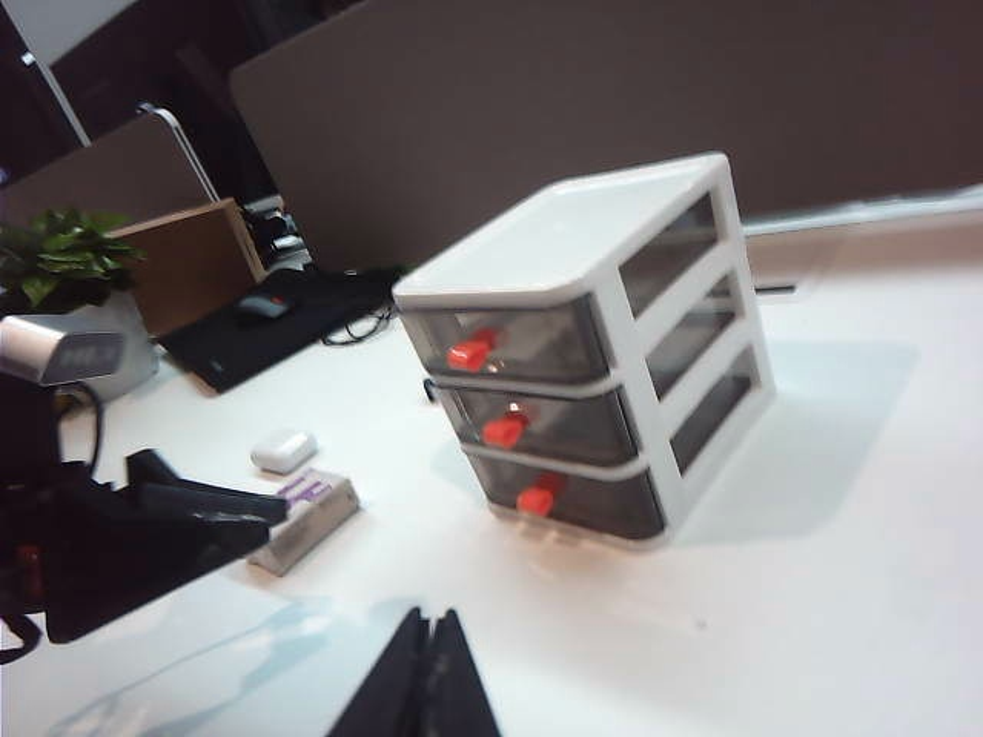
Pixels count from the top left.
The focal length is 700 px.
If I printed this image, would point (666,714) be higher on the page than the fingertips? no
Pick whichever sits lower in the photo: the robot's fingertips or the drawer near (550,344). the robot's fingertips
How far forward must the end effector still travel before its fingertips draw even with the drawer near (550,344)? 215 mm
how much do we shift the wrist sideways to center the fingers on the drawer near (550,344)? right 27 mm
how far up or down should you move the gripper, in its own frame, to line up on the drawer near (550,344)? down 76 mm
